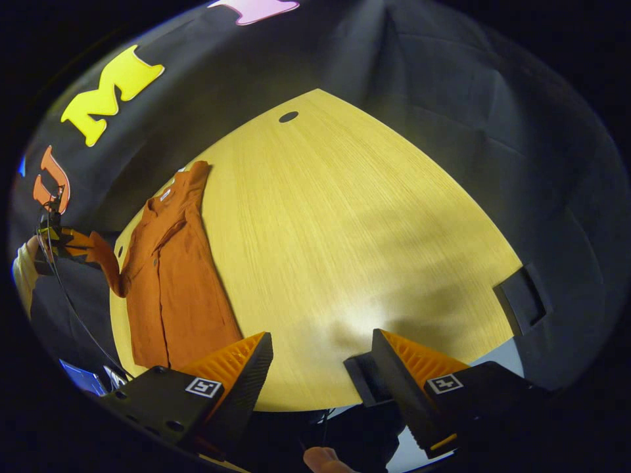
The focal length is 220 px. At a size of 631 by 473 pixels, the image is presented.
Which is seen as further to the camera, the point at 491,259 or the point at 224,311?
the point at 224,311

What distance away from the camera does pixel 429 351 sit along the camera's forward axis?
0.306ft

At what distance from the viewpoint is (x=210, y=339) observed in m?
0.26

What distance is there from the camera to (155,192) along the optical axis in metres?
0.62

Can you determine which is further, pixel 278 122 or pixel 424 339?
pixel 278 122

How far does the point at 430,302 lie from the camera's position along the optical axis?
181 millimetres

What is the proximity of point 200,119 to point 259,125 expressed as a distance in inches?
7.48

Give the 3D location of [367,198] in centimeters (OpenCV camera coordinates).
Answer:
(6.7, -5.6, 26.7)

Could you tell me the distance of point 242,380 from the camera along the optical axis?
75mm

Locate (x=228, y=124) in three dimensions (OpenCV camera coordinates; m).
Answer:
(-0.274, -0.398, 0.534)

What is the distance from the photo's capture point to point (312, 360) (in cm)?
20.0

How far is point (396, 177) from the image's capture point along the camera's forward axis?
0.26m

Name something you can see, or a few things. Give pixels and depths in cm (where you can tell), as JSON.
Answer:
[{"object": "light wooden table", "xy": [360, 217], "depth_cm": 25.9}, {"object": "garment", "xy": [176, 275], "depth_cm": 34.3}, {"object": "dark bracket", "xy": [521, 299]}, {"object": "sleeve", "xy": [104, 260]}]

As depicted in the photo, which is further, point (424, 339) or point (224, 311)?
point (224, 311)

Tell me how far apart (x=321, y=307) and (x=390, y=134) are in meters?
0.32

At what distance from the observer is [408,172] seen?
0.850 feet

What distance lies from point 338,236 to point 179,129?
59.6cm

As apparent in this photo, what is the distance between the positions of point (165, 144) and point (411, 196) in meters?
0.68
